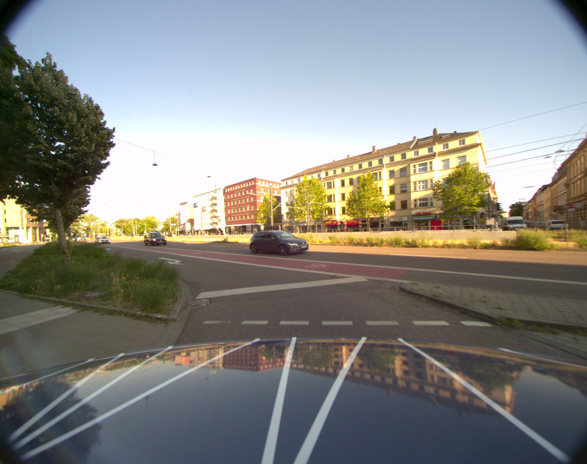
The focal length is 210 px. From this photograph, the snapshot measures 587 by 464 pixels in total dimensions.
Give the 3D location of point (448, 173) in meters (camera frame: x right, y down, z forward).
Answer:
(28.03, -11.09, 37.60)

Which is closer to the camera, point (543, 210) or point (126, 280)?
point (126, 280)

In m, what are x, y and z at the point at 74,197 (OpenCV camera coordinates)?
(-8.07, -1.33, 7.55)

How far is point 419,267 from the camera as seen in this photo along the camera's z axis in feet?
25.0

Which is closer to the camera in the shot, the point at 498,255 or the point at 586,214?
the point at 498,255

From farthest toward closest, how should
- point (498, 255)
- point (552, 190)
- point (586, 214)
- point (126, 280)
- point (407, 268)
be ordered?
point (552, 190) → point (586, 214) → point (498, 255) → point (407, 268) → point (126, 280)

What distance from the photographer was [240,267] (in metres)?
9.50

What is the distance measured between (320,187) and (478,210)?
29.3 meters

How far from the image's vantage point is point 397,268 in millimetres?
7746

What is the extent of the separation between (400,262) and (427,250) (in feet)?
13.3

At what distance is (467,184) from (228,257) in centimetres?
3771

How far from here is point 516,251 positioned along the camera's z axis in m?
9.48

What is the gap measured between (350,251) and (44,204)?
45.9ft

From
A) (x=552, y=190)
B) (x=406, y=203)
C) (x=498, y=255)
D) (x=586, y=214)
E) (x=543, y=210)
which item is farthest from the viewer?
(x=543, y=210)

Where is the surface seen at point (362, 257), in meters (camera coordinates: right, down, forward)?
(3.52, 1.18, 10.64)

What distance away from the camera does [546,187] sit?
206 ft

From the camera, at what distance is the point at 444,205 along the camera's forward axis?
38336 millimetres

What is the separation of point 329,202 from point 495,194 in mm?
71270

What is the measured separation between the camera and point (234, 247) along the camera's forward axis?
1953 cm

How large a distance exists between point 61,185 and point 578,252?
65.1 feet

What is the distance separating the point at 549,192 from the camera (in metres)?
57.7

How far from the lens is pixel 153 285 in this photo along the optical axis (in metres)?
6.26

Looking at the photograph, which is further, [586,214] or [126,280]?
[586,214]
